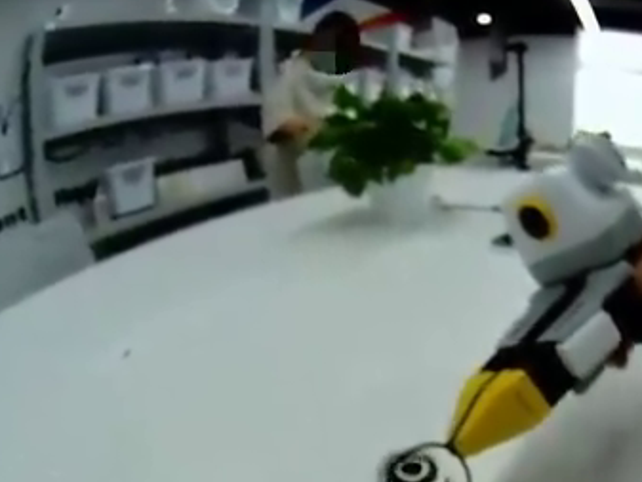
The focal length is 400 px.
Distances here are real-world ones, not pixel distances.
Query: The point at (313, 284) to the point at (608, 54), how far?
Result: I get 527.9 centimetres.
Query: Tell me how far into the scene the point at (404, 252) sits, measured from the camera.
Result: I'd say 67.3 centimetres.
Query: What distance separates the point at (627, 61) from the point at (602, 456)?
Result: Looks like 539.8 centimetres.
